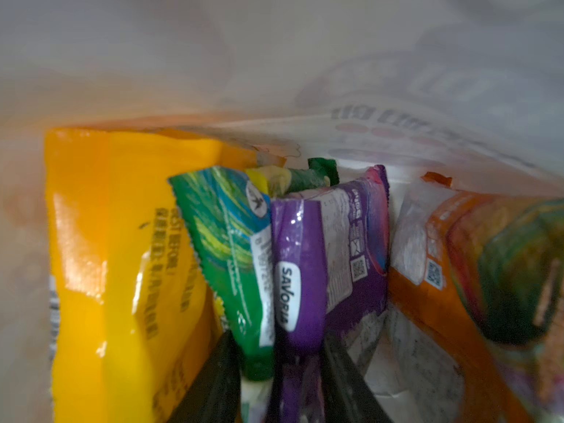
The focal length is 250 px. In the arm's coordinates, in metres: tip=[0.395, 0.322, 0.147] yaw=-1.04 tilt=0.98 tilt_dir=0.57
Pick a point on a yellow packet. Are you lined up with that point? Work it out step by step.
Yellow packet: at (133, 276)
Where the gripper would land if it went straight down: (274, 343)
Error right in the image: about -0.038 m
Error up in the image: about 0.016 m
Image right, in the arm's axes = (cos(yaw), sin(yaw)) = (cos(-1.04), sin(-1.04)) = (0.506, -0.862)
Image up, in the arm's axes = (-sin(yaw), cos(yaw)) = (0.862, 0.506)
Move = error right * image right + error up * image up = -0.038 * (0.506, -0.862) + 0.016 * (0.862, 0.506) = (-0.005, 0.041) m
New position = tip + move = (0.395, 0.322) + (-0.005, 0.041) = (0.390, 0.363) m
Distance to move = sqrt((-0.005)^2 + 0.041^2) = 0.041 m
Lined up (within 0.02 m)? 0.041 >= 0.02, so no
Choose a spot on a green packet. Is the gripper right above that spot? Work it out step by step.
Green packet: at (223, 206)
Where the gripper would land if it went straight down: (274, 343)
Error right in the image: about -0.013 m
Error up in the image: about 0.033 m
Image right, in the arm's axes = (cos(yaw), sin(yaw)) = (cos(-1.04), sin(-1.04)) = (0.506, -0.862)
Image up, in the arm's axes = (-sin(yaw), cos(yaw)) = (0.862, 0.506)
Move = error right * image right + error up * image up = -0.013 * (0.506, -0.862) + 0.033 * (0.862, 0.506) = (0.022, 0.028) m
New position = tip + move = (0.395, 0.322) + (0.022, 0.028) = (0.417, 0.350) m
Distance to move = sqrt(0.022^2 + 0.028^2) = 0.036 m
Lined up (within 0.02 m)? 0.036 >= 0.02, so no
